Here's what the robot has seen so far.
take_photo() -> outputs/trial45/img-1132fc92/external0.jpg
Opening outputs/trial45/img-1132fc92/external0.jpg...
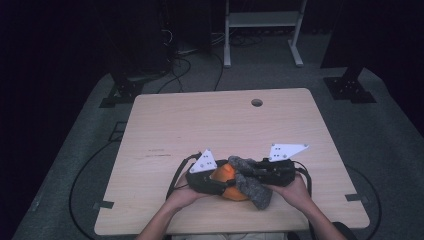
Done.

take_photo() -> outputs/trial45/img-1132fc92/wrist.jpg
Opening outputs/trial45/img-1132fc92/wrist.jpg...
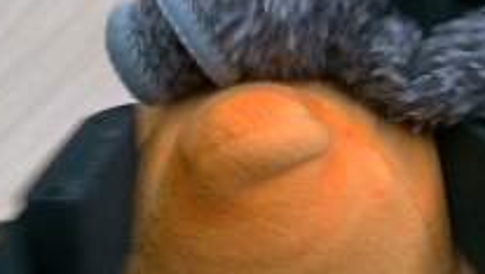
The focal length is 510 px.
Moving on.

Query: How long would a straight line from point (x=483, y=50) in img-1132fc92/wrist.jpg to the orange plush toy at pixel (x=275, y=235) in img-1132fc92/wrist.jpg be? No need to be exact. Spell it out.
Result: fifty-two millimetres
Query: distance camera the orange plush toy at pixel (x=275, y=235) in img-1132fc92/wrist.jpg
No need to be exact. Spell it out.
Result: seventy-five millimetres
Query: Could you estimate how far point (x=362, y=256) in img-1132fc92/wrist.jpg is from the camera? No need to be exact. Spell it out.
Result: seventy-six millimetres
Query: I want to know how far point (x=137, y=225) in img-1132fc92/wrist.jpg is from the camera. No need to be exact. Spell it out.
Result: eighty-three millimetres
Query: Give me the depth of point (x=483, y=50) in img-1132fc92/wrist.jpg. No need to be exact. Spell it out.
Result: ninety-two millimetres
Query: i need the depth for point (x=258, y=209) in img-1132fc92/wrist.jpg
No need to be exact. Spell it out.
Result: seventy-five millimetres
